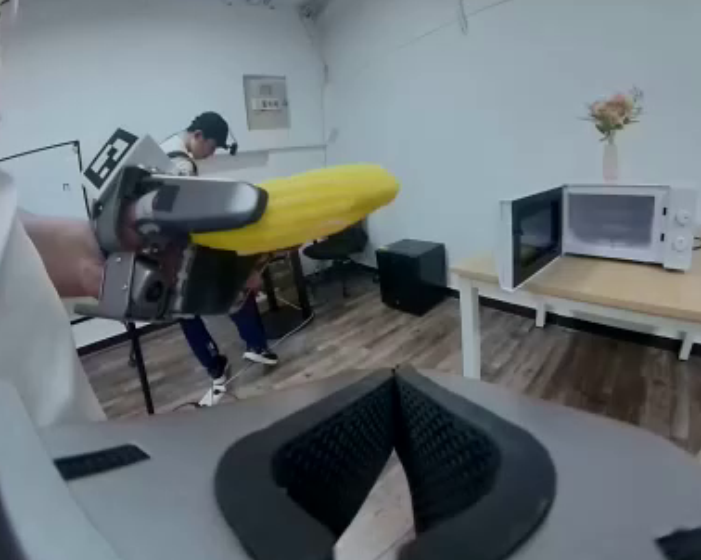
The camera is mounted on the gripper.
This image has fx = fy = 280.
(1) How far is the spot at (277, 321) from me, looking through this camera? Report lengths in feet.
Solution: 7.4 feet.
(2) Please give distance of the spot at (425, 65) from the spot at (242, 23). Report lengths in feet.
Solution: 6.1 feet.
(3) corn visible?
Solution: Yes.
(4) At which pixel can you see the microwave, and how far away, in feet?
Solution: (618, 227), 2.1 feet
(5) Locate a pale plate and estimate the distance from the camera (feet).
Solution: I don't see a pale plate.
